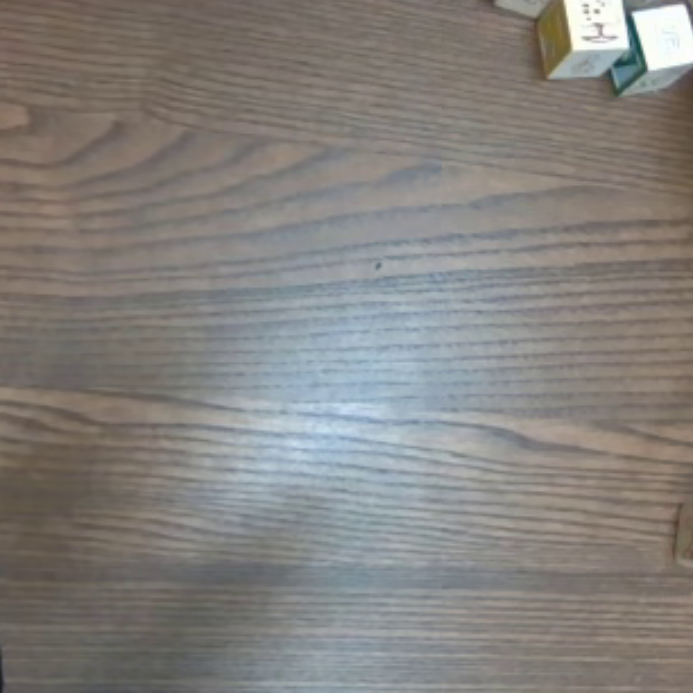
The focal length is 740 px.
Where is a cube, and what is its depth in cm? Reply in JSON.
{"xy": [583, 32], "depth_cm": 34.2}
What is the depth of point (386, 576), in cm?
33.5
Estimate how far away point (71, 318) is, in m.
0.314
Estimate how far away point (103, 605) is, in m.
0.308
